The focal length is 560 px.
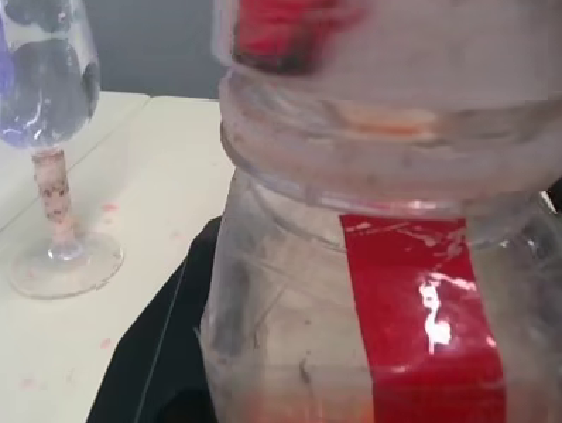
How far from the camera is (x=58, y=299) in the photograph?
35.4 centimetres

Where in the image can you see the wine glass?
(30, 120)

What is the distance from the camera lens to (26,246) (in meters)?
0.400

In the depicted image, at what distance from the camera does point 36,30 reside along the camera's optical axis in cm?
28.3

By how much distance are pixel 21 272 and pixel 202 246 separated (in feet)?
1.097

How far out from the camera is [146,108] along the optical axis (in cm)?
62.3

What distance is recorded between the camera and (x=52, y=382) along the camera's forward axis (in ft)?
0.979

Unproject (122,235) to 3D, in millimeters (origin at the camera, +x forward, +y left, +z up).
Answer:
(411, 113, -16)

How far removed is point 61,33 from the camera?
0.292 meters

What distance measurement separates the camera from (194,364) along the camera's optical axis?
0.064 metres

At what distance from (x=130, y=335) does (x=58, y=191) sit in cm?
30.2

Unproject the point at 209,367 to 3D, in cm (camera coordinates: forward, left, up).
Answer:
(6.3, 0.8, -1.7)

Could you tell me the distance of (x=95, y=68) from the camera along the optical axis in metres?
0.325
